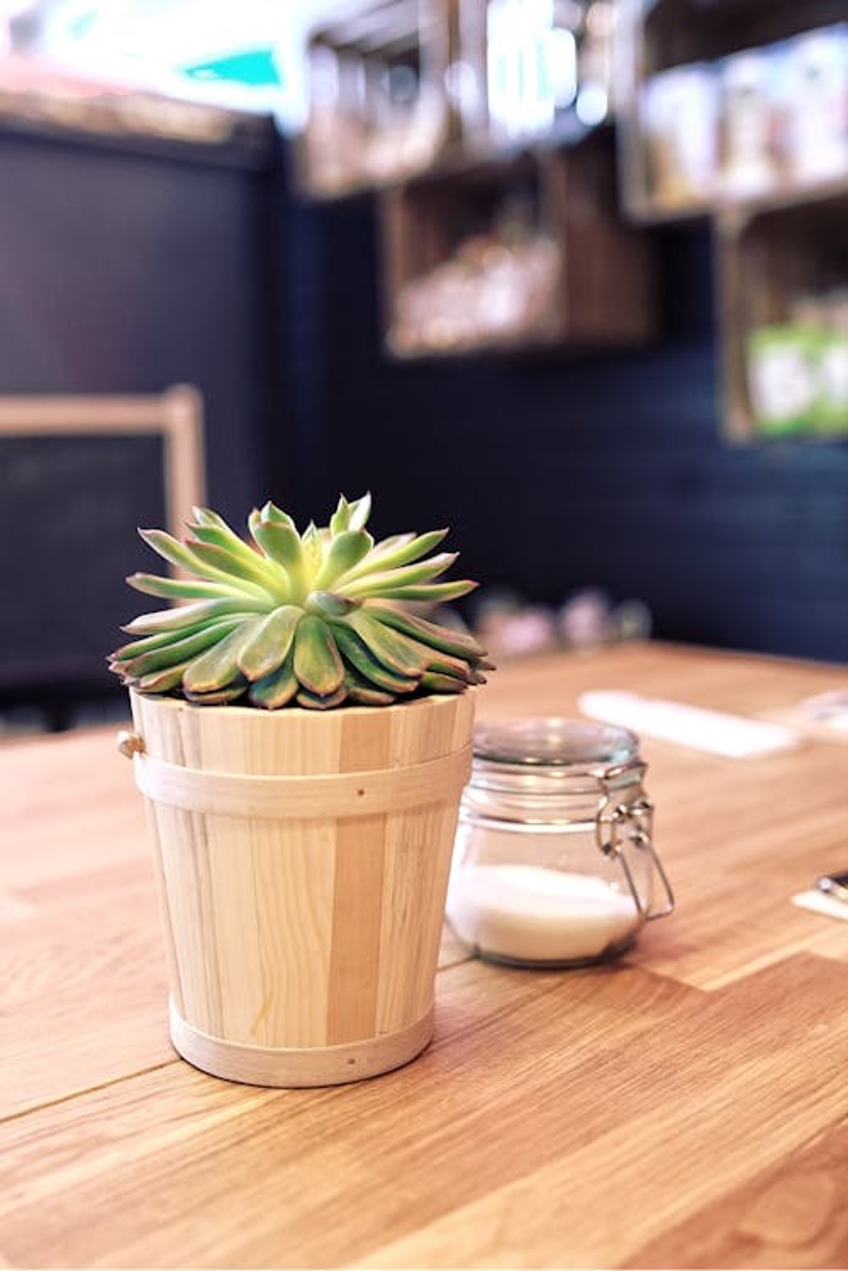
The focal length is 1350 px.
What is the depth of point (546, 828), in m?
0.889
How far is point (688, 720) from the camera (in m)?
1.587
